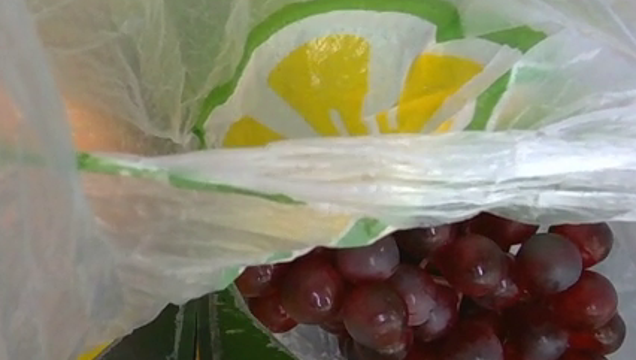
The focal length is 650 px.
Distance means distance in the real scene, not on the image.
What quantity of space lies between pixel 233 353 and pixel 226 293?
1.21 inches

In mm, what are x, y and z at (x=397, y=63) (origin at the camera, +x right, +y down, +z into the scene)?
(17, -25, 147)

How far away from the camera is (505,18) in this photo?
0.15m

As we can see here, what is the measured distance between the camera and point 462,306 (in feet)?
0.80

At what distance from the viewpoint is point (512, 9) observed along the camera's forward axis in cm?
14.7

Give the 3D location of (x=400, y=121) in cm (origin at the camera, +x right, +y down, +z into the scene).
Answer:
(1.7, -1.3, 14.9)

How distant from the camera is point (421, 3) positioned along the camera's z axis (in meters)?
0.15

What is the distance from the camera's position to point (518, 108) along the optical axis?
0.15m

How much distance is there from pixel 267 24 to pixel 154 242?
0.172 ft

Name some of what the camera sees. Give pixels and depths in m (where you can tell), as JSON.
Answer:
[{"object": "grapes", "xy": [447, 305], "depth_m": 0.233}, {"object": "film", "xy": [161, 178]}]

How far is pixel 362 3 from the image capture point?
14.3 cm

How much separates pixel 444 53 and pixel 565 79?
0.083ft

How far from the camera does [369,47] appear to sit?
144 mm

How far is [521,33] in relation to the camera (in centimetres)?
14.6
